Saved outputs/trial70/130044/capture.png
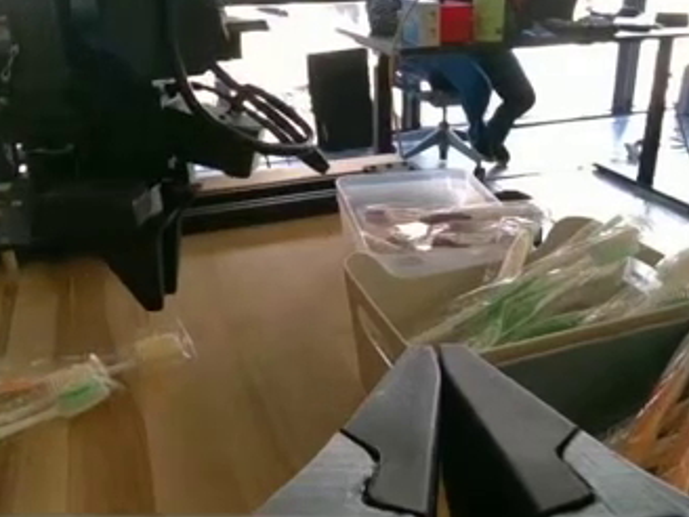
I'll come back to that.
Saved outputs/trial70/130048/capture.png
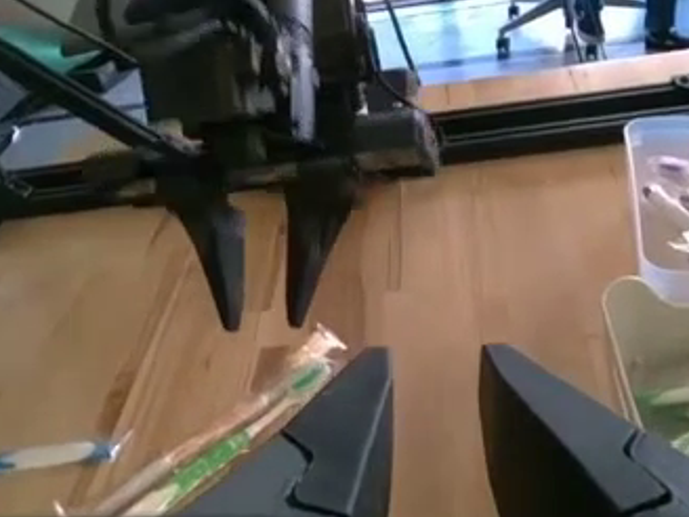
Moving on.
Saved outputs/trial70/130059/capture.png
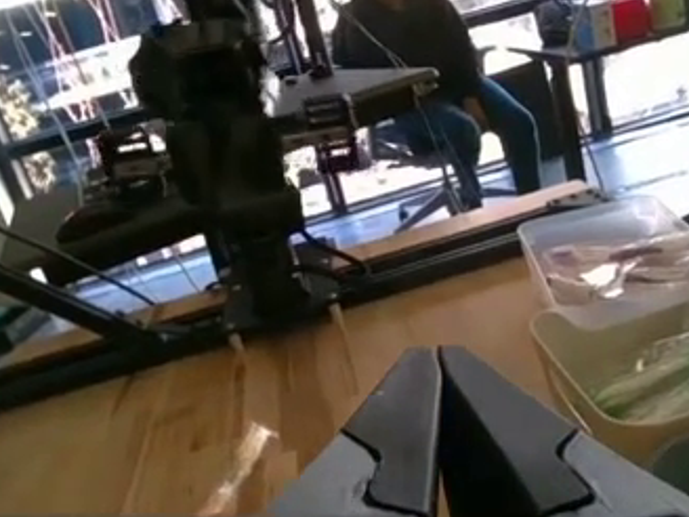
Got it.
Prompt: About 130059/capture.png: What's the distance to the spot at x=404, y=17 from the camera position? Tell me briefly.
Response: The spot at x=404, y=17 sits about 8.8 ft away.

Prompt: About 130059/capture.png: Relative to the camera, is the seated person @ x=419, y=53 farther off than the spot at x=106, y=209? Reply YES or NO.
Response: YES

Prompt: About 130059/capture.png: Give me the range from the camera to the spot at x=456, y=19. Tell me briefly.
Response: Approximately 8.7 ft.

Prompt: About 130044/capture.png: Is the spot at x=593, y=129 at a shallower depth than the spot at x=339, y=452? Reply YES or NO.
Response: NO

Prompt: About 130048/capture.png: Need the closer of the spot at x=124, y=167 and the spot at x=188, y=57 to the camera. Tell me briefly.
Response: Looks like the spot at x=188, y=57.

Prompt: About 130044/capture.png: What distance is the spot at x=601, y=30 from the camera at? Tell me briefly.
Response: 8.1 ft.

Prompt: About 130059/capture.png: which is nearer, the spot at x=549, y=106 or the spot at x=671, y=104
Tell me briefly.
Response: Pretty sure it's the spot at x=549, y=106.

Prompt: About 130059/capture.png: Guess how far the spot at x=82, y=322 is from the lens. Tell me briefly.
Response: It's roughly 2.3 ft from the lens.

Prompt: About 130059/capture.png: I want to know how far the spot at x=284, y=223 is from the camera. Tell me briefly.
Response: Around 2.2 ft.

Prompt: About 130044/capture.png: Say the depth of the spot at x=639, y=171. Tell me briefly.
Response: About 10.6 ft from the camera.

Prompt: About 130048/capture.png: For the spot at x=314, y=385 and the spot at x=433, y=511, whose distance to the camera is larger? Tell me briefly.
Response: That's the spot at x=314, y=385.

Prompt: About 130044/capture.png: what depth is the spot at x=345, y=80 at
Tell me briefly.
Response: About 10.6 ft.

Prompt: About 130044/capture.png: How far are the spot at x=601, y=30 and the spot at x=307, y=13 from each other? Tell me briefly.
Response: 5.1 ft

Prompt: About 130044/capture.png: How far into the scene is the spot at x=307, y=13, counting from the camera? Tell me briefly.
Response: Around 11.4 ft.

